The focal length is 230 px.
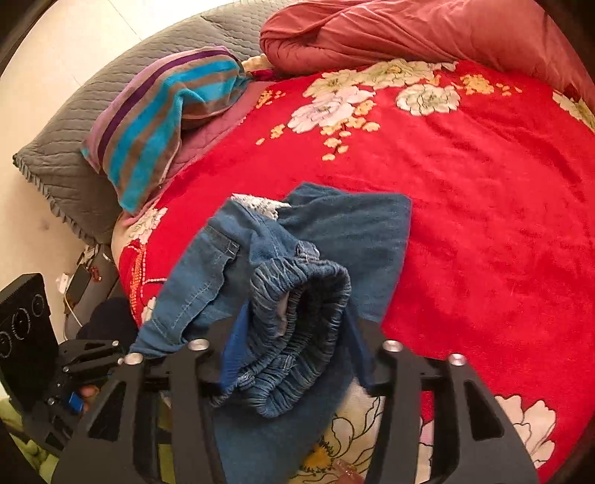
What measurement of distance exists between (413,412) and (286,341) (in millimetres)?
79

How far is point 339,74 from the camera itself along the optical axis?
17.29 inches

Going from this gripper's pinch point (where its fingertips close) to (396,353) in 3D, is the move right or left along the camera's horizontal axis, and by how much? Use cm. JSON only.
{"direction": "right", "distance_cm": 3.5}

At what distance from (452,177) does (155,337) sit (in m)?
0.29

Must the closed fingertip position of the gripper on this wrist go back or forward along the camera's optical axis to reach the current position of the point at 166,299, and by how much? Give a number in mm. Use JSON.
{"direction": "forward", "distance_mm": 39}

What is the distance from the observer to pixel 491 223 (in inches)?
4.92

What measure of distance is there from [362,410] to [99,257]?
947 millimetres

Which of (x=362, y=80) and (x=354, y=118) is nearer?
(x=354, y=118)

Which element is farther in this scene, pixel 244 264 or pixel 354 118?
pixel 354 118

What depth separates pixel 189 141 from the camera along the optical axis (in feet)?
1.86

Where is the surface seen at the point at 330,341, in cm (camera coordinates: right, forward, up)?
(1.8, 10.8, -4.9)

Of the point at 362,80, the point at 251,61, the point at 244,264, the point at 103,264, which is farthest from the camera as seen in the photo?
the point at 251,61

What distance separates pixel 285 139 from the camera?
340 mm

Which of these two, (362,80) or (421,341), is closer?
(421,341)

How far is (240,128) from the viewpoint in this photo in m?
0.51

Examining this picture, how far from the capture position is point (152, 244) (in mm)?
345

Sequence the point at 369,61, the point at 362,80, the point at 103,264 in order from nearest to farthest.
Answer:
1. the point at 362,80
2. the point at 369,61
3. the point at 103,264

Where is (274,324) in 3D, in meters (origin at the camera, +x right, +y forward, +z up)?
(-0.010, 0.106, -0.038)

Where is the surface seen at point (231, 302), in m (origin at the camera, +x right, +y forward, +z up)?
(-0.043, 0.143, -0.038)

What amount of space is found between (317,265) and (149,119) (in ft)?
2.10

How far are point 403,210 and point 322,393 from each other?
12.4cm

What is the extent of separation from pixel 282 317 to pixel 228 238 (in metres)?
0.09

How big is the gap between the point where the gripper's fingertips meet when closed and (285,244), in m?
0.04

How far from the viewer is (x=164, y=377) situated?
0.197 ft

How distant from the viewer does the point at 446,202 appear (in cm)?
15.4

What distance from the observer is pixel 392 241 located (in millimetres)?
134

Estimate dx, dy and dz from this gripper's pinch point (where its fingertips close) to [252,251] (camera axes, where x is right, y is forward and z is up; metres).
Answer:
(-0.028, 0.011, 0.033)
